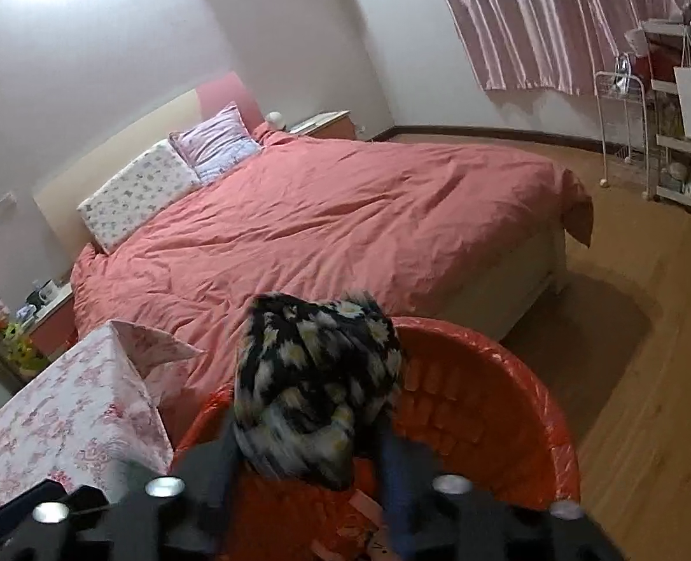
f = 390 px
Relative to the camera, the spot at pixel 382,70 sits at a depth of 9.2 ft.
Along the camera's viewing axis, the black daisy-print cloth seen at 317,385 is 0.3 ft out.
The spot at pixel 476,77 sits 7.2 ft from the camera.
